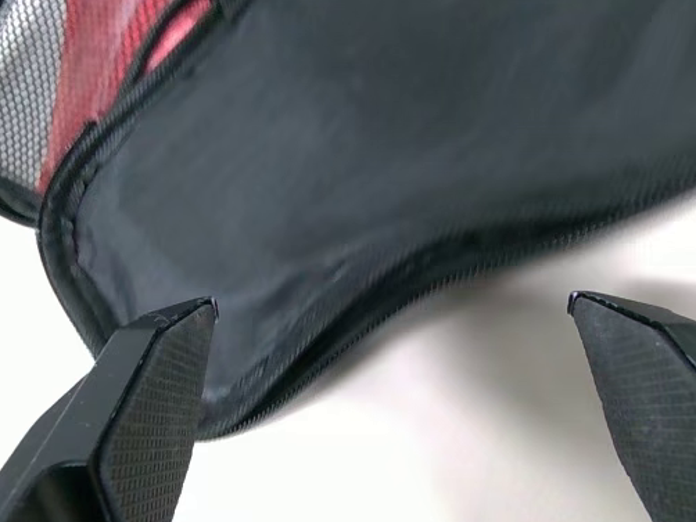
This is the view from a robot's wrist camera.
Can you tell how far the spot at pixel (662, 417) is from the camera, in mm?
77
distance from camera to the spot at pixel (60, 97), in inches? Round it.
9
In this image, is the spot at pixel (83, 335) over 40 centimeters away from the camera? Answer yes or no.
no
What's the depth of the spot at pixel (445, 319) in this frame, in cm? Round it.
13
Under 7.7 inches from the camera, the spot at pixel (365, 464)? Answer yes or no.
yes
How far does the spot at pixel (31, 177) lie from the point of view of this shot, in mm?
222
